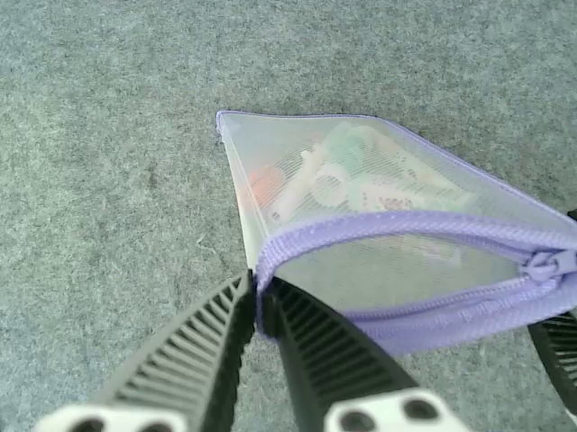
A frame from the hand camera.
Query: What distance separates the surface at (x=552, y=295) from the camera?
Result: 0.128 meters
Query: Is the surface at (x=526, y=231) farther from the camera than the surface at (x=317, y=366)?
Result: Yes
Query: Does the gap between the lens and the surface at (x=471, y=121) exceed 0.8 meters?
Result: No
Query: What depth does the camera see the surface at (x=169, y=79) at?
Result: 0.316 meters
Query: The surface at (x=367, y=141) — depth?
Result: 0.283 meters
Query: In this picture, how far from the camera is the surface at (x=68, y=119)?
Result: 0.309 meters
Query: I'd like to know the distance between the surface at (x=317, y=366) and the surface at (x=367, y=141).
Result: 0.217 meters
